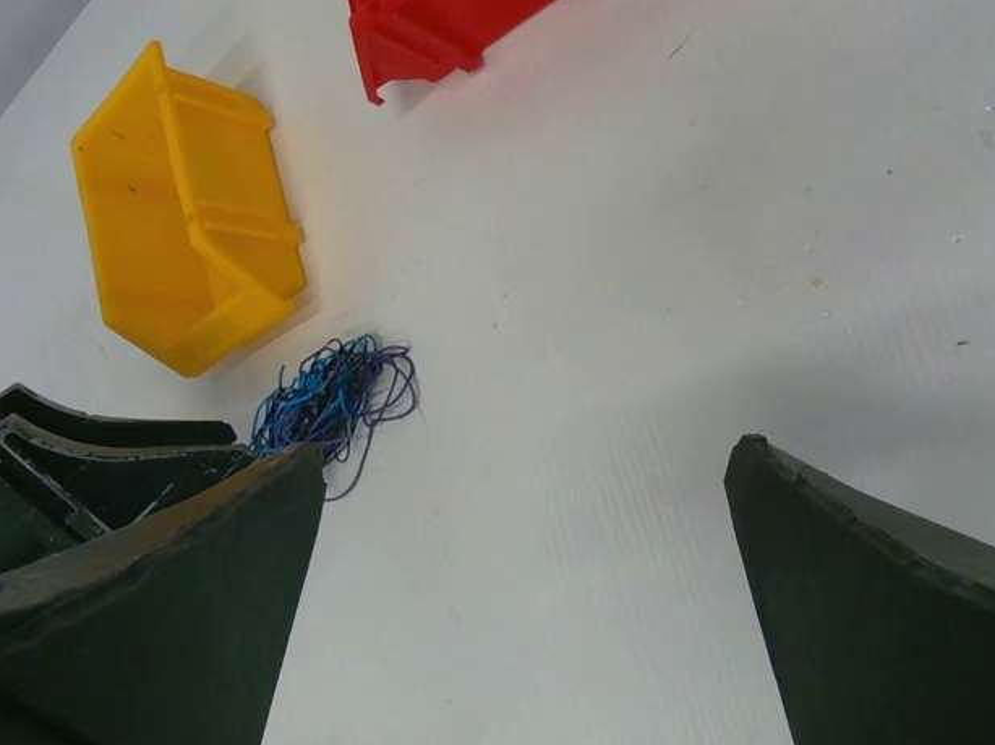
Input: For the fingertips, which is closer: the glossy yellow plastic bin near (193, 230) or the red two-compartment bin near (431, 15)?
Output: red two-compartment bin
